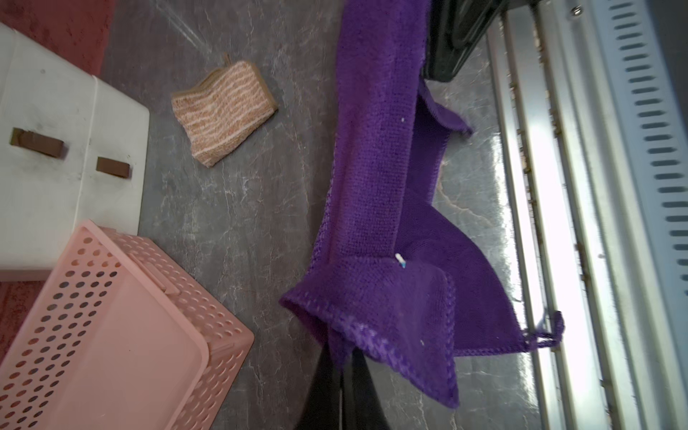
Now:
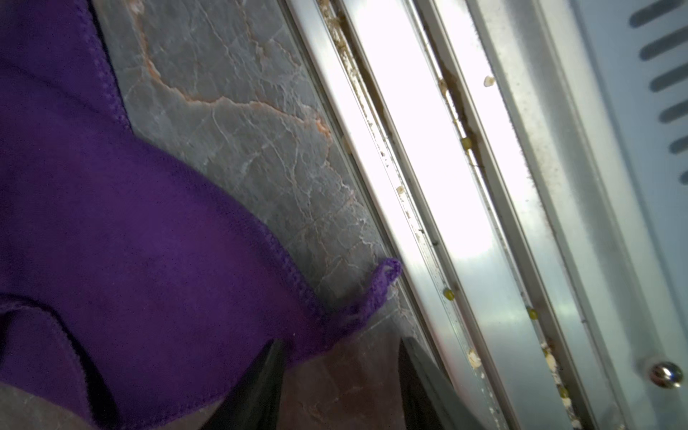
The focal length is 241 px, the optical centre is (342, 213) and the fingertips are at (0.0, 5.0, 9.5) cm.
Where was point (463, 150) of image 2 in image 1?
[579, 281]
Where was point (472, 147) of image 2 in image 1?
[584, 281]
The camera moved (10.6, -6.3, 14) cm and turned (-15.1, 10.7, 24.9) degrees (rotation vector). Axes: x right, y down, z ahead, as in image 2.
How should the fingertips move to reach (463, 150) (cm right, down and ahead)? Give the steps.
Match in image 1: (579, 281)
Lens distortion: small
With the camera's turn undone = (579, 281) rotated by (15.1, -10.7, -24.9) degrees = (500, 130)
Parallax in x = 500 − 463 = 37 px
Pixels from centre = 500 − 342 = 158 px
Depth = (focal length × move right − pixels from centre × move ahead) / parallax = (241 × 10.6 − 158 × 14) / 37 = (2554.6 − 2212) / 37 = 342.6 / 37 = 9.3 cm
Right of the camera ≈ 4.8 cm
Down from the camera ≈ -2.2 cm
Offset = (right, down, depth) − fingertips = (4.8, -2.2, 9.3) − (0.0, 5.0, 9.5) = (4.8, -7.2, -0.2) cm
Would closing now pinch that exact spot? no
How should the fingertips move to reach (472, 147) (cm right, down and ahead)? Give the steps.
Match in image 1: (584, 281)
Lens distortion: small, but non-square pixels can throw off triangulation
Depth ≈ 9.5 cm
Right of the camera ≈ 5.2 cm
Down from the camera ≈ -2.4 cm
Offset = (right, down, depth) − fingertips = (5.2, -2.4, 9.5) − (0.0, 5.0, 9.5) = (5.2, -7.4, 0.0) cm
Would closing now pinch that exact spot? no
